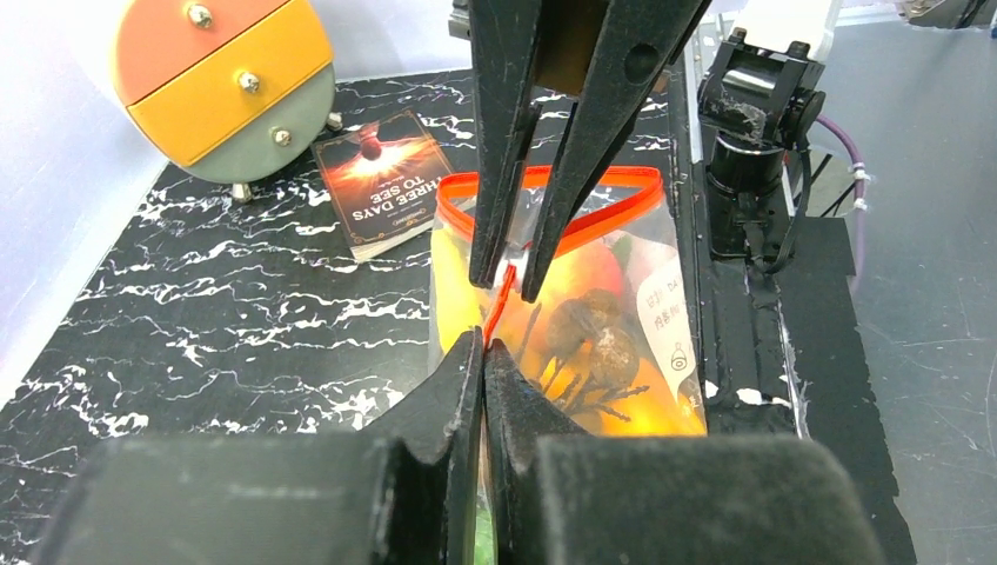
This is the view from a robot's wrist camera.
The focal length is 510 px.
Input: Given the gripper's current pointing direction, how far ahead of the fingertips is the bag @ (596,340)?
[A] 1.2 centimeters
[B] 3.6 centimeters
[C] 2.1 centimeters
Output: [B]
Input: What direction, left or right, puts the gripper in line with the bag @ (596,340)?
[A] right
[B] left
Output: [A]
